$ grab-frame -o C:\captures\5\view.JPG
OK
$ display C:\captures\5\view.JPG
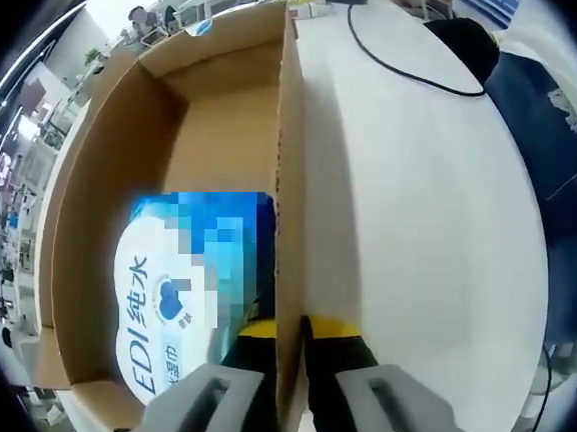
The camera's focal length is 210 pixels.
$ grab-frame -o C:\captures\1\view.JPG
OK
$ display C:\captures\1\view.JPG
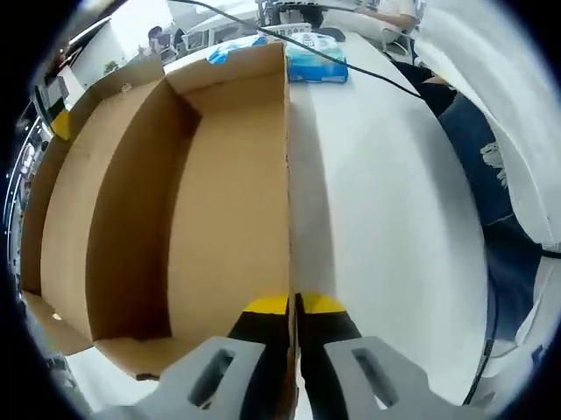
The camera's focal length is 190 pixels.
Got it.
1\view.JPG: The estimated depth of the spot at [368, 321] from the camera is 0.13m.
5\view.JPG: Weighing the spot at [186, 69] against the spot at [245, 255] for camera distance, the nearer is the spot at [245, 255].
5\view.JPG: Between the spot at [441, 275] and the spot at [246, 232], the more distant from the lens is the spot at [441, 275].
